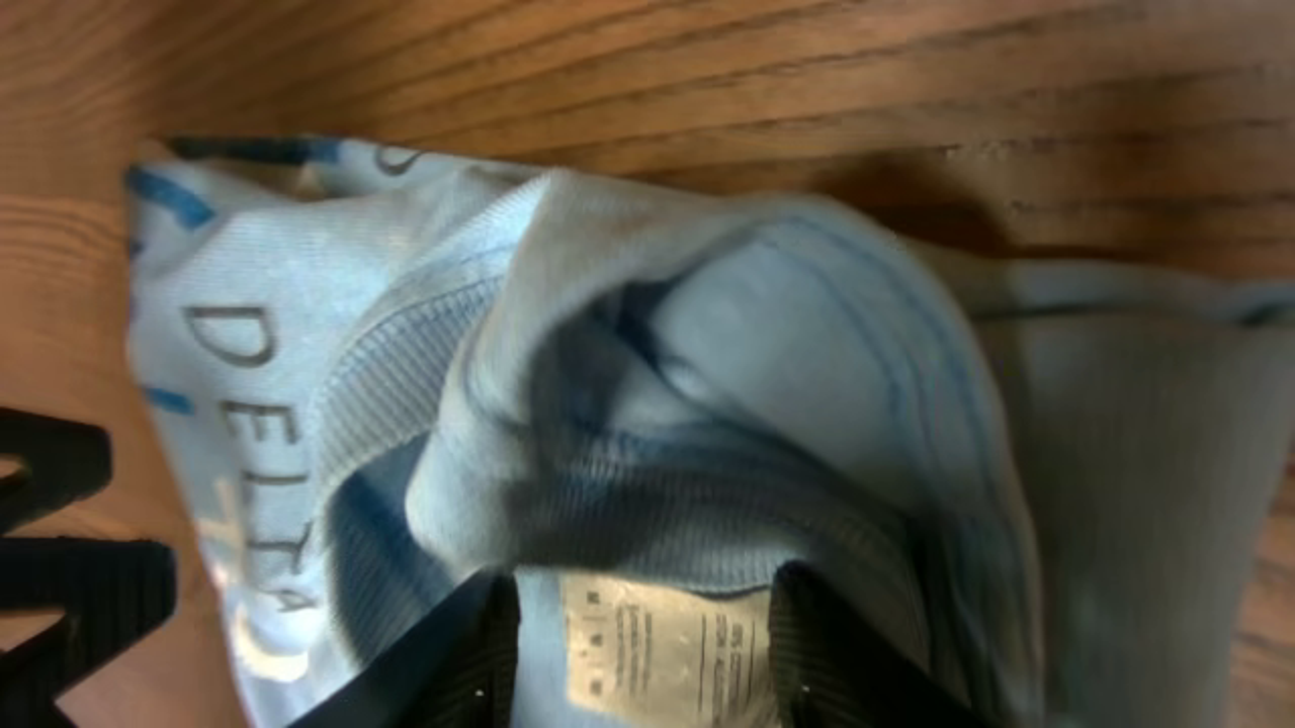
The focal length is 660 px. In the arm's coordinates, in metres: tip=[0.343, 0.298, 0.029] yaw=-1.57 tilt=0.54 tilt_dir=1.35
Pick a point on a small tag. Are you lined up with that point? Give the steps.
Small tag: at (668, 648)
Going straight down, the gripper lands at: (655, 585)
Error right in the picture ~ 0.000 m
Error up in the picture ~ -0.014 m
Picture right, in the arm's axes = (cos(yaw), sin(yaw)) = (cos(-1.57), sin(-1.57)) = (0.001, -1.000)
Picture up, in the arm's axes = (-sin(yaw), cos(yaw)) = (1.000, 0.001)
Move = error right * picture right + error up * picture up = 0.000 * (0.001, -1.000) + (-0.014) * (1.000, 0.001) = (-0.014, 0.000) m
Target = tip + move = (0.343, 0.298) + (-0.014, 0.000) = (0.329, 0.298) m
Distance to move = sqrt((-0.014)**2 + 0.000**2) = 0.014 m
Lined up (within 0.02 m)? 0.014 < 0.02, so yes
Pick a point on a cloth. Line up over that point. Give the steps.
Cloth: at (547, 373)
Going straight down, the gripper lands at: (655, 585)
Error right in the picture ~ -0.016 m
Error up in the picture ~ 0.033 m
Picture right, in the arm's axes = (cos(yaw), sin(yaw)) = (cos(-1.57), sin(-1.57)) = (0.001, -1.000)
Picture up, in the arm's axes = (-sin(yaw), cos(yaw)) = (1.000, 0.001)
Move = error right * picture right + error up * picture up = -0.016 * (0.001, -1.000) + 0.033 * (1.000, 0.001) = (0.033, 0.016) m
Target = tip + move = (0.343, 0.298) + (0.033, 0.016) = (0.376, 0.314) m
Distance to move = sqrt(0.033**2 + 0.016**2) = 0.037 m
Lined up already (within 0.02 m)? 0.037 >= 0.02, so no
